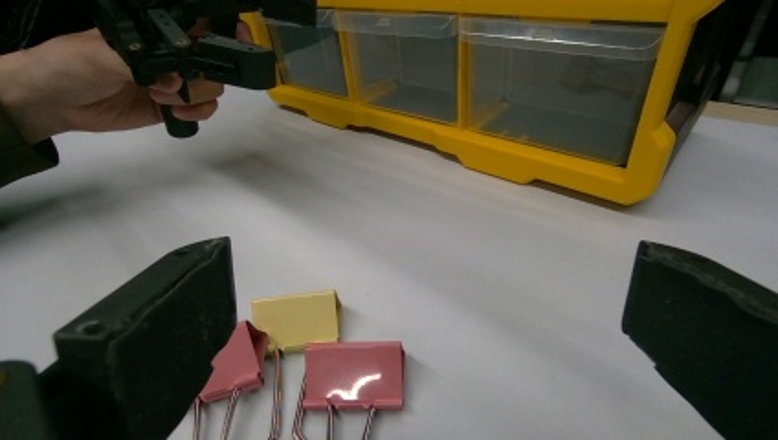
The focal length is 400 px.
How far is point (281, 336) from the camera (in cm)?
19.0
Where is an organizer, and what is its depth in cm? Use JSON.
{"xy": [551, 156], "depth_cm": 26.2}
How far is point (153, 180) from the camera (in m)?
0.35
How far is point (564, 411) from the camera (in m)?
0.15
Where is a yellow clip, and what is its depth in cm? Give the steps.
Pixel: (296, 319)
Edges: (256, 327), (340, 317)
Apparent size = √((340 - 256)² + (327 - 317)²) = 85 px
Real size ≈ 4.0 cm
Depth = focal length × real size / apparent size = 400 × 4.0 / 85 = 18.8 cm
